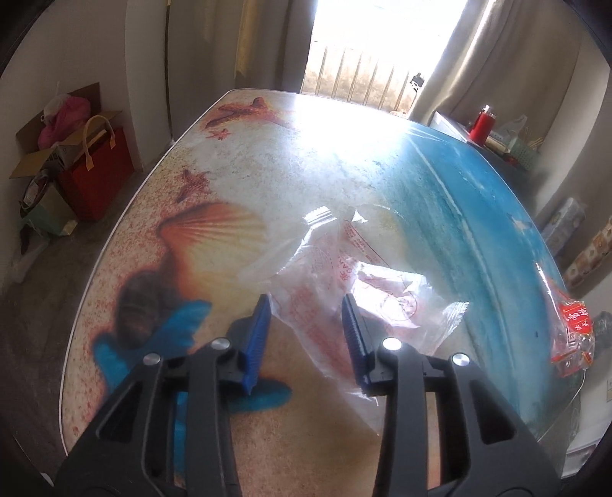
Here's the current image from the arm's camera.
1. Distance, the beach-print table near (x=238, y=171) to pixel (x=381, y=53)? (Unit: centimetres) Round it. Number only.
235
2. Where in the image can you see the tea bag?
No tea bag visible.
